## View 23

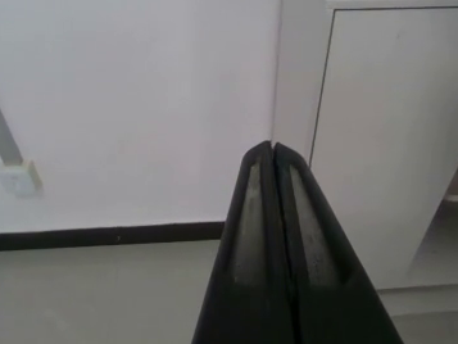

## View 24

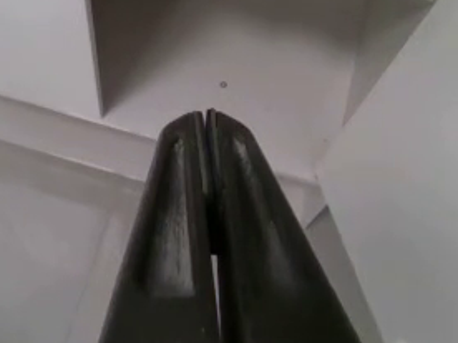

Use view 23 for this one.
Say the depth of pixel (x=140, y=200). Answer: ~1142 millimetres
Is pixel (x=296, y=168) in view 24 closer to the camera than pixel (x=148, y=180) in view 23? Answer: yes
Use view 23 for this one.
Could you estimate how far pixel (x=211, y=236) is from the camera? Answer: ~1240 millimetres
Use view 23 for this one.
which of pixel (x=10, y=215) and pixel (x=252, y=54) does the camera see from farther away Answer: pixel (x=10, y=215)
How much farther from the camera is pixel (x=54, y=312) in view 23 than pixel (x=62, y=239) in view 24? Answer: 362 millimetres
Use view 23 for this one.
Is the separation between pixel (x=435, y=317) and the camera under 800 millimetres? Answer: no
